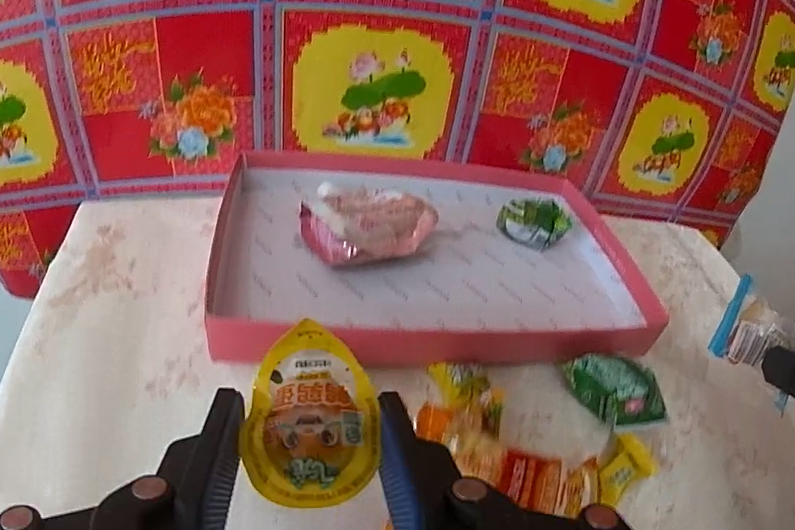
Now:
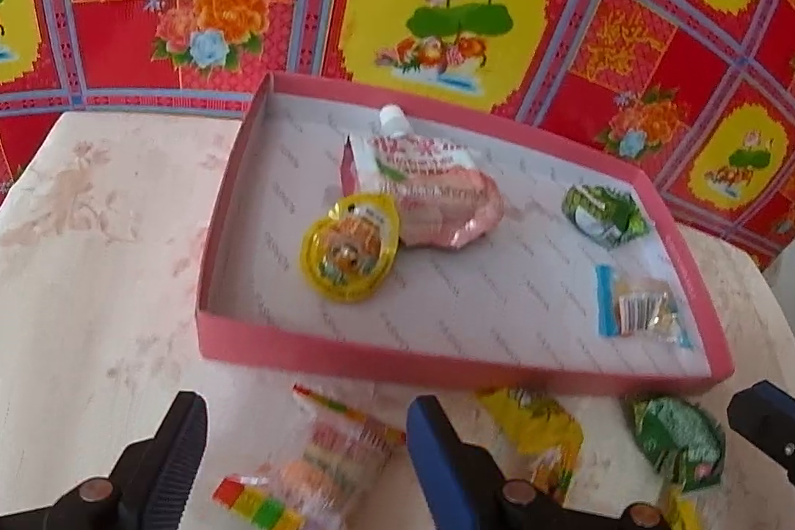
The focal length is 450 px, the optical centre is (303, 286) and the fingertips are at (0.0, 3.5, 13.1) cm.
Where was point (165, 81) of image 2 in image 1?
[162, 172]
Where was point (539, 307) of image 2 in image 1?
[479, 300]
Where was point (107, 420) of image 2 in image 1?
[149, 424]
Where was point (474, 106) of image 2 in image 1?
[408, 156]
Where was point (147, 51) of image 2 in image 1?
[145, 149]
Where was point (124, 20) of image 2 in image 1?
[124, 127]
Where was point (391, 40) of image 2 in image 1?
[332, 115]
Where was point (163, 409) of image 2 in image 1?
[201, 408]
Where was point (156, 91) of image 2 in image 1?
[156, 180]
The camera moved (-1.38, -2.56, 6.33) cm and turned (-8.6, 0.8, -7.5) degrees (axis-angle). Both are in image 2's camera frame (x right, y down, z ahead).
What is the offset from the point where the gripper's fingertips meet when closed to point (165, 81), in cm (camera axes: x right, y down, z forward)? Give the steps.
Same point in image 1: (162, 172)
Lens distortion: too large to triangulate
Depth: about 24.2 cm
Right of the camera: about -8.3 cm
Down from the camera: about -12.4 cm
From the fingertips = (right, down, depth) - fingertips = (-8.3, -12.4, 24.2) - (0.0, 3.5, 13.1) = (-8.3, -15.9, 11.1) cm
Between the fingers? no
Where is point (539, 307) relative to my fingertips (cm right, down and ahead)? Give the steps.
Same point in image 1: (479, 300)
Lens distortion: too large to triangulate
Depth: about 20.1 cm
Right of the camera: about 11.7 cm
Down from the camera: about 1.0 cm
From the fingertips = (right, down, depth) - fingertips = (11.7, 1.0, 20.1) - (0.0, 3.5, 13.1) = (11.7, -2.5, 7.0) cm
Between the fingers? no
